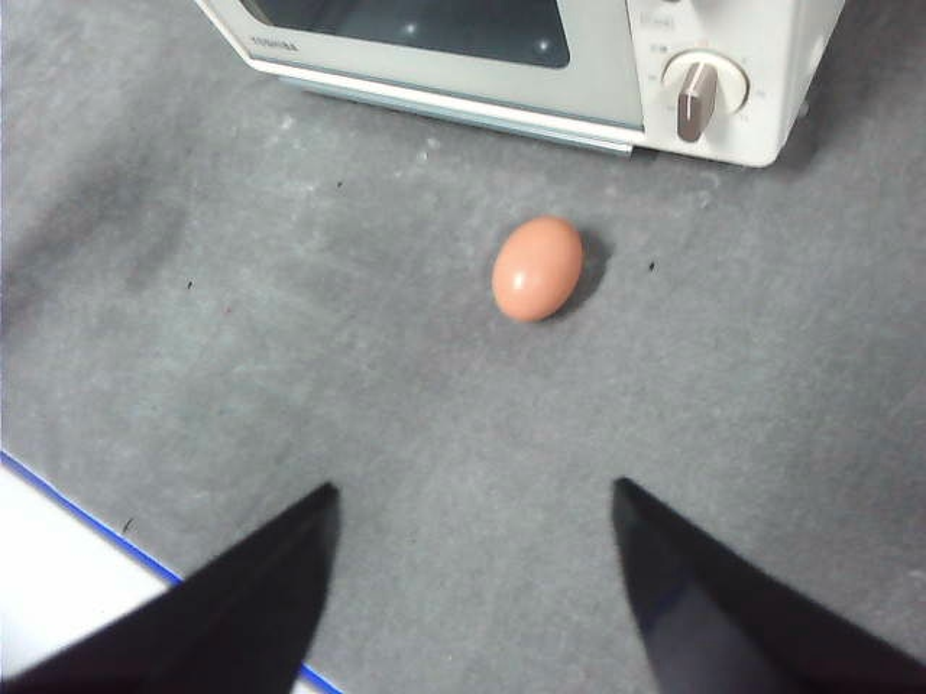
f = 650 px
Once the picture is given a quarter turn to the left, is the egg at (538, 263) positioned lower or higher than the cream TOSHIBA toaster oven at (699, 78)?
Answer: Lower.
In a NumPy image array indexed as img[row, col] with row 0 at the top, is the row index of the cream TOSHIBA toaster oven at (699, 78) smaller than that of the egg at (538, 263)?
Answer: Yes.
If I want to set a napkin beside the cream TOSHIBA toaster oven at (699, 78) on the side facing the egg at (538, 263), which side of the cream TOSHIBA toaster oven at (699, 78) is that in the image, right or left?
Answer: Left.
